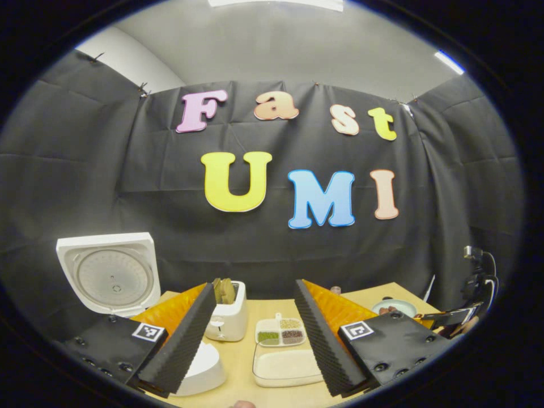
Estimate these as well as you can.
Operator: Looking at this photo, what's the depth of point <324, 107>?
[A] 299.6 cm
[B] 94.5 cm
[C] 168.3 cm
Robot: B
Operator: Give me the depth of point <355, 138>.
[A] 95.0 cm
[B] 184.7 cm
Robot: A
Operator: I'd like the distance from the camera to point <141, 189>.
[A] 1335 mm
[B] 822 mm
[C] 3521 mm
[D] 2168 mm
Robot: B
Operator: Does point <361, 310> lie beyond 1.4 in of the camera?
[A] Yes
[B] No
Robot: A
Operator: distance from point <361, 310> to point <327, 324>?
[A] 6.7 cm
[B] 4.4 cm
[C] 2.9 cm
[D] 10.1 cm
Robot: C
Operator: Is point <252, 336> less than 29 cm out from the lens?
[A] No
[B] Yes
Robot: A
